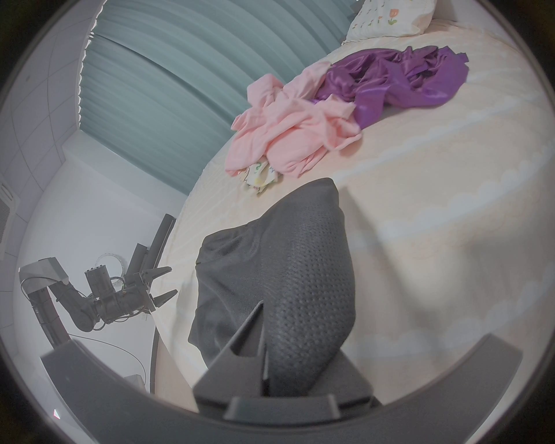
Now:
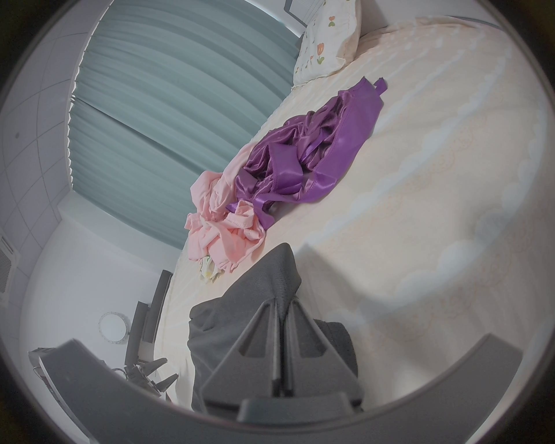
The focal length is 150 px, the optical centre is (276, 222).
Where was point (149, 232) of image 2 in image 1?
[157, 175]
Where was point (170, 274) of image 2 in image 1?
[173, 218]
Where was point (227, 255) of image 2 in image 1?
[327, 134]
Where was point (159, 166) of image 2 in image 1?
[178, 103]
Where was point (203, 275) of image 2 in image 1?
[249, 184]
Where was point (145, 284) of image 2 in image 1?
[146, 227]
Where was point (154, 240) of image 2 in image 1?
[161, 184]
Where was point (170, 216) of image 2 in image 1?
[182, 158]
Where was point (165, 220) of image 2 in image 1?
[175, 163]
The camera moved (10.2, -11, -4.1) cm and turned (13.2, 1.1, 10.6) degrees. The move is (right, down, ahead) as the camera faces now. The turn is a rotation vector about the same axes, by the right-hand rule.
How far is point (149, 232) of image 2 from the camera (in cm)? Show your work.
In image 1: (157, 175)
Lens distortion: too large to triangulate
Depth ≈ 213.9 cm
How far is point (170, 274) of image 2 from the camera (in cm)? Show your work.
In image 1: (173, 218)
Lens distortion: too large to triangulate
Depth ≈ 214.5 cm
